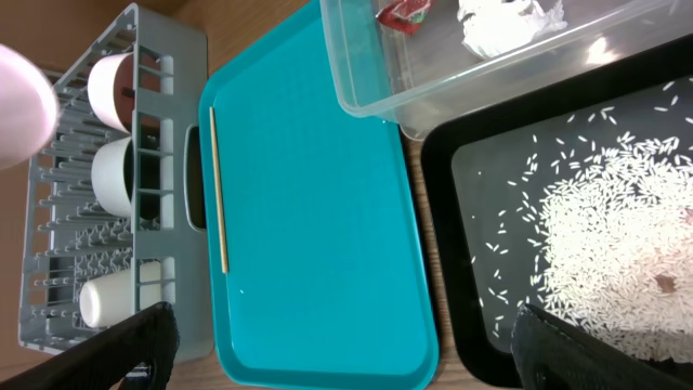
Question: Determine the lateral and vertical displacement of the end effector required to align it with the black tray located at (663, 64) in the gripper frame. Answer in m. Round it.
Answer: right: 0.19 meters; up: 0.06 meters

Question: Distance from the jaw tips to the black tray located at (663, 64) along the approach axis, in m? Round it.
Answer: 0.15 meters

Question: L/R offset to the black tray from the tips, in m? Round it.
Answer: right: 0.19 meters

